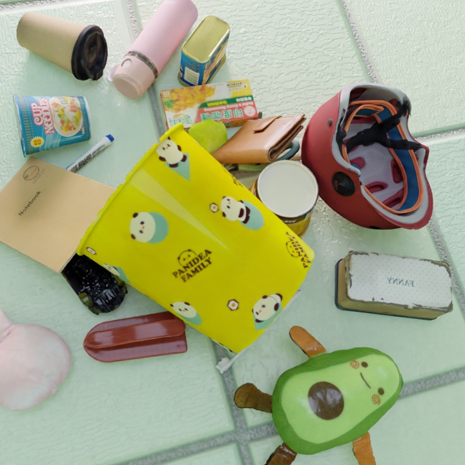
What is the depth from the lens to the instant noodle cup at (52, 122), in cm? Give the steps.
Edges: (19, 125), (90, 125)
True span across the view: about 11.3 cm
Span in pixels = 90 - 19 = 71 px
Focal length: about 590 px
Distance from the camera = focal length * true span / span in pixels = 590 * 11.3 / 71 = 93.9 cm
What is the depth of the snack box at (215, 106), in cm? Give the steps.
Edges: (164, 113), (255, 101)
True span across the view: about 15.6 cm
Span in pixels = sqrt((255 - 164)^2 + (113 - 101)^2) = 92 px
Distance from the camera = focal length * true span / span in pixels = 590 * 15.6 / 92 = 100.0 cm
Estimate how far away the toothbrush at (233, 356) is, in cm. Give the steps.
Edges: (300, 289), (219, 372)
True span across the view: about 17.5 cm
Span in pixels = sqrt((300 - 219)^2 + (372 - 289)^2) = 116 px
Distance from the camera = focal length * true span / span in pixels = 590 * 17.5 / 116 = 89.0 cm
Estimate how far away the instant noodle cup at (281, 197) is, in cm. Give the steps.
Edges: (259, 174), (310, 221)
True span across the view: about 10.8 cm
Span in pixels = sqrt((310 - 259)^2 + (221 - 174)^2) = 69 px
Distance from the camera = focal length * true span / span in pixels = 590 * 10.8 / 69 = 92.3 cm
